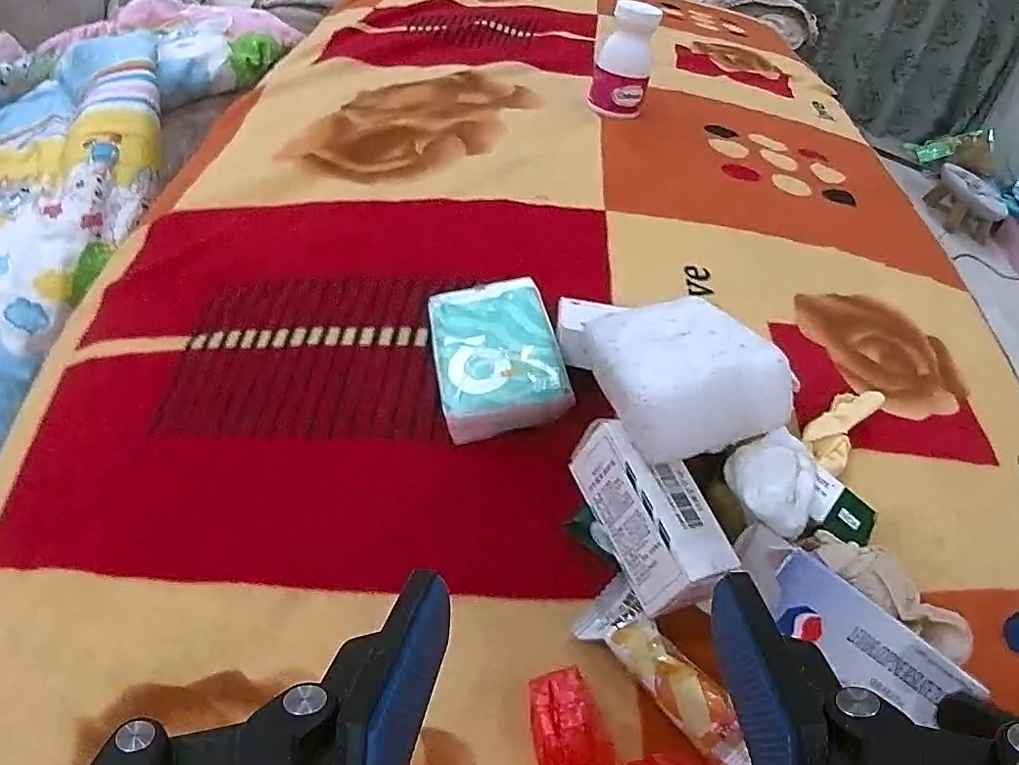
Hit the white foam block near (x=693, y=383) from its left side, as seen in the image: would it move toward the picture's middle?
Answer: No
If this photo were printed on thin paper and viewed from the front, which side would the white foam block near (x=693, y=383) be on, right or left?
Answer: Right
